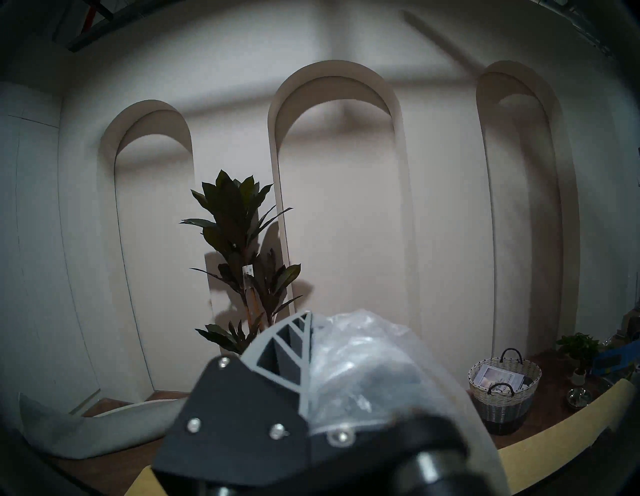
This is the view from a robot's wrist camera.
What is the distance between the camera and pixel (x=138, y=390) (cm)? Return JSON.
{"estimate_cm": 161.4}
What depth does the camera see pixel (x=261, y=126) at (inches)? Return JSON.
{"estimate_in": 54.9}
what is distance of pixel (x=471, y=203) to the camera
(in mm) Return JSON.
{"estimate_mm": 1376}
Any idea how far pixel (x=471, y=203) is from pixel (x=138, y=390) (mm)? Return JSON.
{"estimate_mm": 2698}
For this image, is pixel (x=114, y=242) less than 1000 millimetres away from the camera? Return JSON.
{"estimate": false}
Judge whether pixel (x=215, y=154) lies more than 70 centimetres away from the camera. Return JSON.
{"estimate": true}
